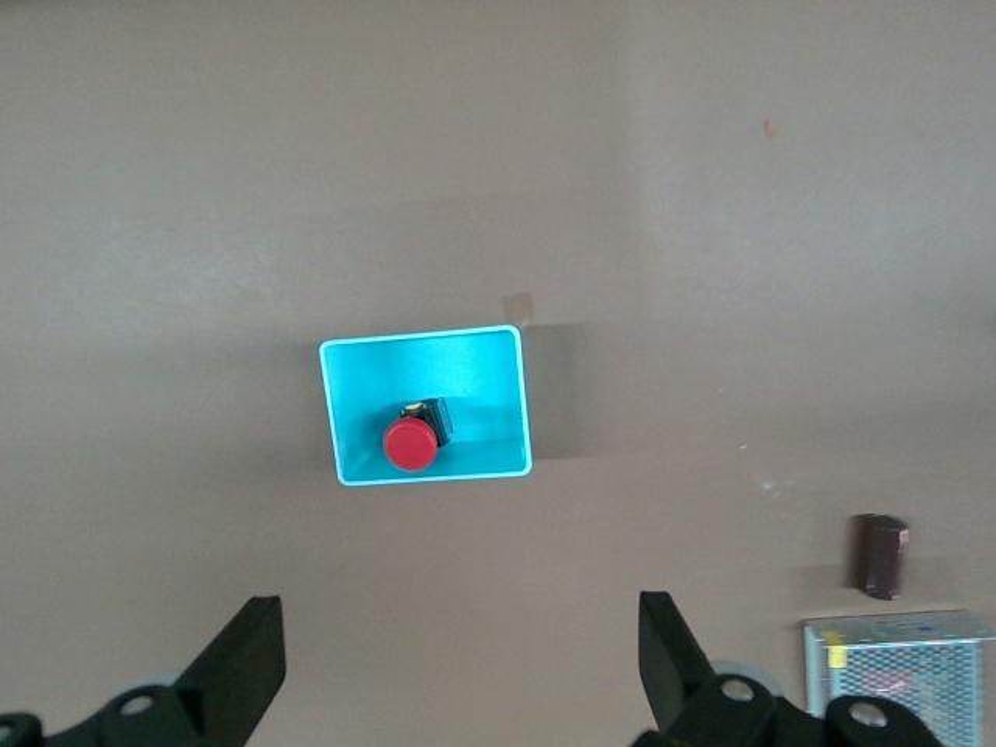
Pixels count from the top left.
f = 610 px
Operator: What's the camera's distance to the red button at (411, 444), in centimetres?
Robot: approx. 43.2 centimetres
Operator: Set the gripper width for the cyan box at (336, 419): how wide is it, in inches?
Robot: approx. 6.2 inches
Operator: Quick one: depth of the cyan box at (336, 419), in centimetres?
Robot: approx. 44.4 centimetres
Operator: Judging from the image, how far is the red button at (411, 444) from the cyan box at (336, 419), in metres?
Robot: approx. 0.061 metres
